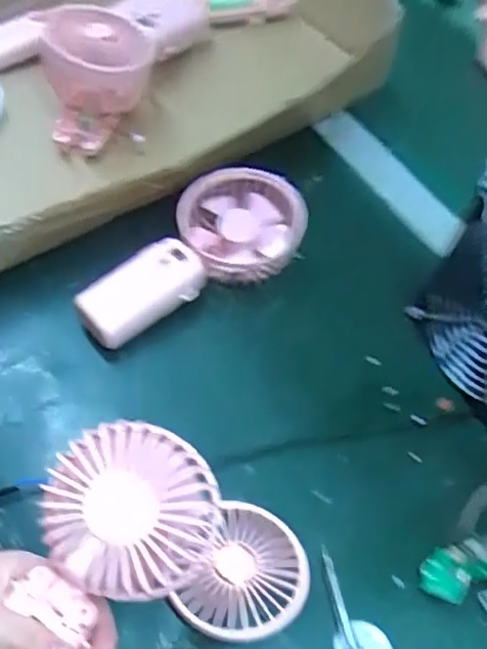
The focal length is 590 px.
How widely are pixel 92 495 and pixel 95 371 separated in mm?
181

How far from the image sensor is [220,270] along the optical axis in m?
0.48

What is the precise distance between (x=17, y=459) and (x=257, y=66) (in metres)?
0.46

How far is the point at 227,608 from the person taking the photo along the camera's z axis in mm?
320

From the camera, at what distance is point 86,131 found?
547mm

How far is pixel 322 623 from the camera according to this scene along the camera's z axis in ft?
1.09

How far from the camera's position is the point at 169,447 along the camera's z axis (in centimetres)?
26.4

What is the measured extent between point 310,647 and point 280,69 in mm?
550

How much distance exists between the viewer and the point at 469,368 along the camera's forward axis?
1.443 feet

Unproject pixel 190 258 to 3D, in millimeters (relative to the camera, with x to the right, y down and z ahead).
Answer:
(-43, -41, 461)

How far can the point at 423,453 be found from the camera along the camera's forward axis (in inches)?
16.90

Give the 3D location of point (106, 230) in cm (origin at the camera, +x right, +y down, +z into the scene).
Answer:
(-11.4, -6.8, 50.3)

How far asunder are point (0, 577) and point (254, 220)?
1.148 feet

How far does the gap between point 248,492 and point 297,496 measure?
3.3cm

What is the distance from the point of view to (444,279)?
1.524ft

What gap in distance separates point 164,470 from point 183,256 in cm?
22.8

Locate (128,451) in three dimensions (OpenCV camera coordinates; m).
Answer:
(-0.053, 0.059, 0.261)

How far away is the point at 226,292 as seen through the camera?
486 millimetres
